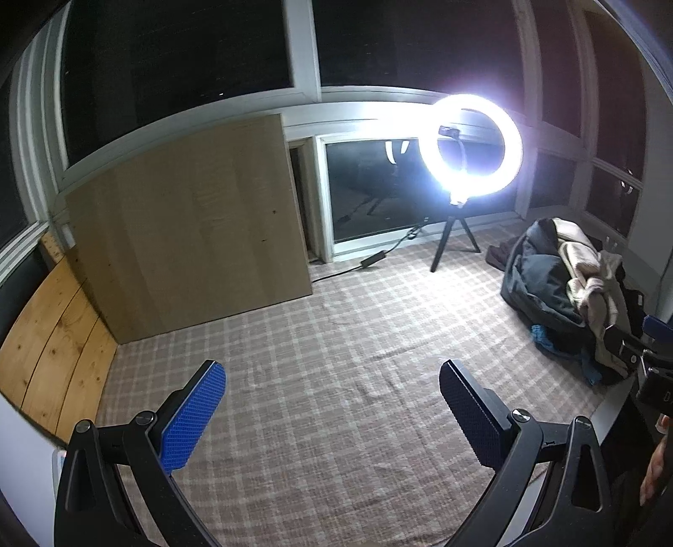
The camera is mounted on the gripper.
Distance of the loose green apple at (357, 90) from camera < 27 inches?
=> Loose green apple not found
